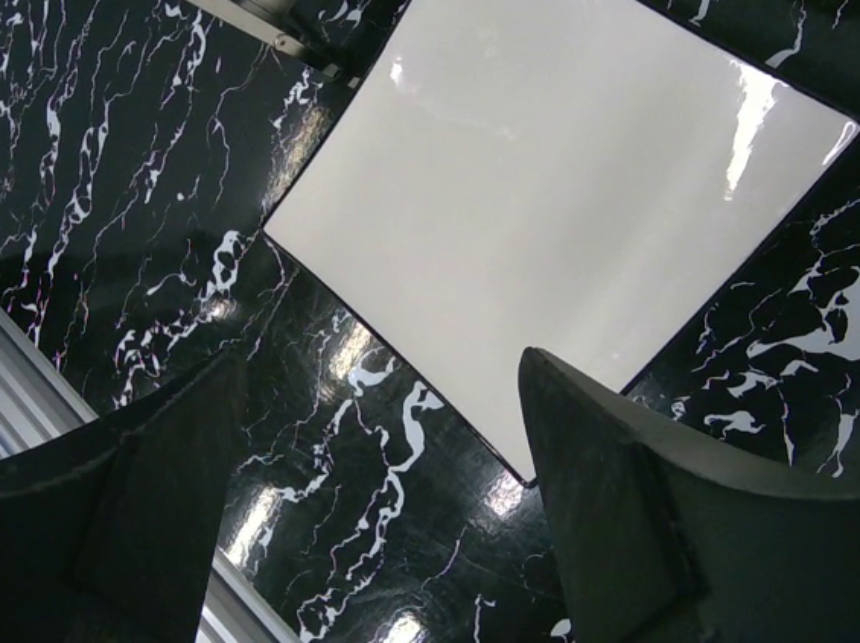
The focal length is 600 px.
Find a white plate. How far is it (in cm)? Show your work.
Location: (550, 171)
Opposite edges: (379, 335), (664, 18)
Size in pixels = √((664 - 379)² + (335 - 18)²) = 426 px
True size ≈ 20.9 cm
Depth = focal length × true size / size in pixels = 600 × 20.9 / 426 = 29.4 cm
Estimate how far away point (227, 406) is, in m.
0.132
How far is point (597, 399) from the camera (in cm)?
10.5
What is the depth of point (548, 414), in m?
0.123
